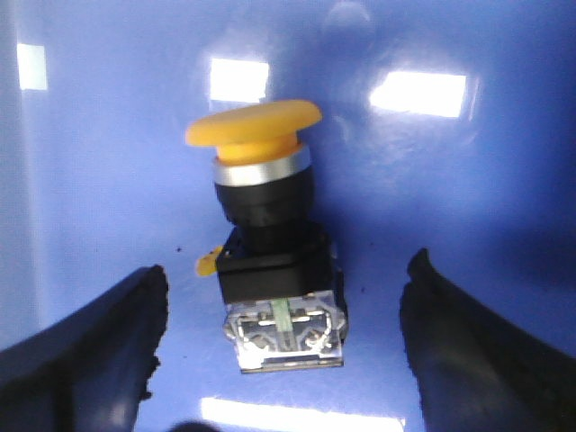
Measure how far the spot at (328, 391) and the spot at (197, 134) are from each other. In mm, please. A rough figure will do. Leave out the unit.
113
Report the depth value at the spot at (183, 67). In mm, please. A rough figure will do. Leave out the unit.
146
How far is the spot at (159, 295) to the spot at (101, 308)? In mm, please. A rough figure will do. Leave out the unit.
26
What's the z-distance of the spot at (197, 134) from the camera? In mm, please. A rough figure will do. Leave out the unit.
118
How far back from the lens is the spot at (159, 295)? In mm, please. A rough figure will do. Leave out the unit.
114
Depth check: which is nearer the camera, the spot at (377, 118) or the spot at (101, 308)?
spot at (101, 308)
